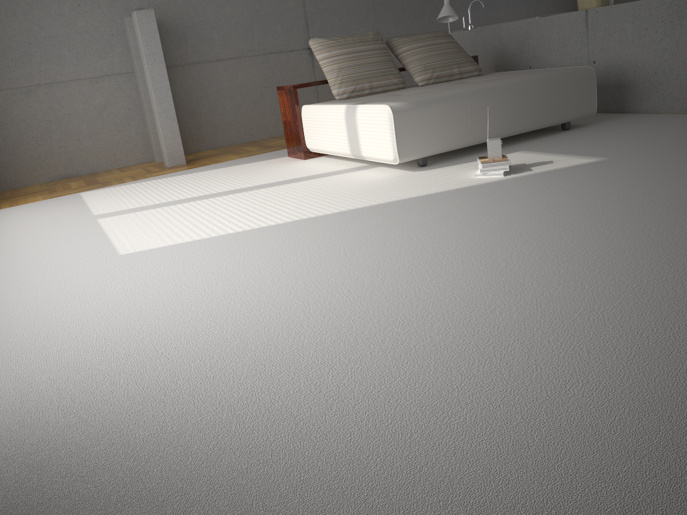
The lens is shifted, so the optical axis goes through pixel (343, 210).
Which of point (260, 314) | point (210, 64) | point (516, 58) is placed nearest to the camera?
point (260, 314)

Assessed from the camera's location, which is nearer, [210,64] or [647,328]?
[647,328]

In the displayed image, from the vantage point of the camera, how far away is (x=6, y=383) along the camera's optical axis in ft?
6.49

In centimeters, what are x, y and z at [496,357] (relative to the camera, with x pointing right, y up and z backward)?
(44, -42, -170)

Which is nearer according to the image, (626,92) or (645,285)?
(645,285)

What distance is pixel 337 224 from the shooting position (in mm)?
3304

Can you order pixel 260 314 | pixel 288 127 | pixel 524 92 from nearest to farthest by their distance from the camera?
pixel 260 314
pixel 524 92
pixel 288 127

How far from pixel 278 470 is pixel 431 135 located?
339cm

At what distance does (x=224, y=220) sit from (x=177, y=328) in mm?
1621

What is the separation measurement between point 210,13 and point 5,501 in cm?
688

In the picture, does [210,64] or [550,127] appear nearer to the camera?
[550,127]

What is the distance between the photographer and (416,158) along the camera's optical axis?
4.45 m

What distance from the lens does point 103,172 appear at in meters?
7.05

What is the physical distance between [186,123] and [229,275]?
17.0ft

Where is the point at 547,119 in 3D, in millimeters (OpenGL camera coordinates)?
(1715, 765, -4978)

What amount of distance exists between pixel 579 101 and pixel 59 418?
185 inches

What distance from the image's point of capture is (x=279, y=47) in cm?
794

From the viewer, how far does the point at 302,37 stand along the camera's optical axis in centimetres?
807

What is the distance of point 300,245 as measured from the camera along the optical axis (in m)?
3.04

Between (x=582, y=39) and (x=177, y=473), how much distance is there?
581 centimetres

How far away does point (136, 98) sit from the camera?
283 inches

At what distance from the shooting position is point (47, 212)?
495 cm

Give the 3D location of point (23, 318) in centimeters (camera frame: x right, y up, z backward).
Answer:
(-139, -47, -257)
